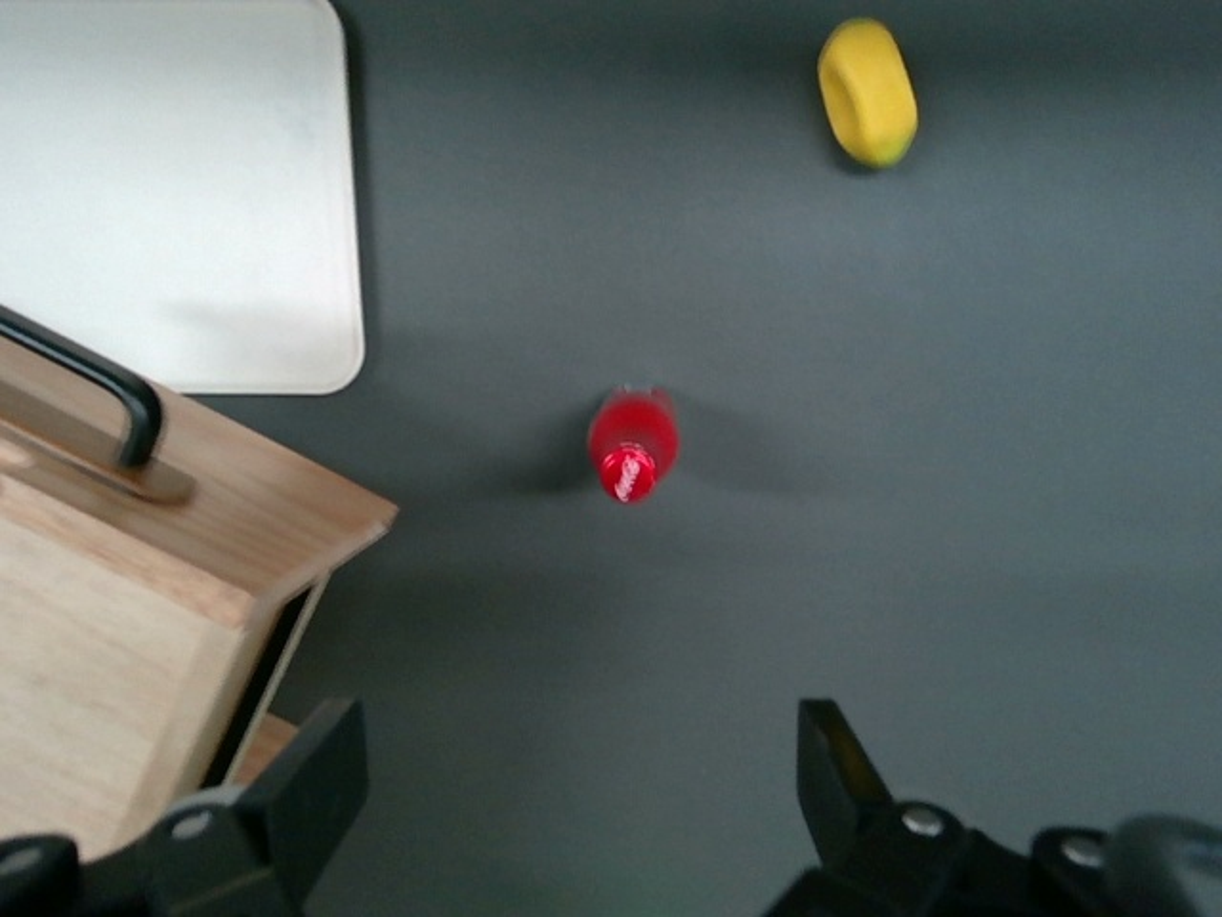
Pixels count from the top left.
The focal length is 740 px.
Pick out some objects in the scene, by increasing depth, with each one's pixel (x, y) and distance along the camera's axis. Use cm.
1. red bottle: [634, 436], 40.2 cm
2. yellow mango: [867, 94], 44.7 cm
3. white tray: [176, 186], 51.2 cm

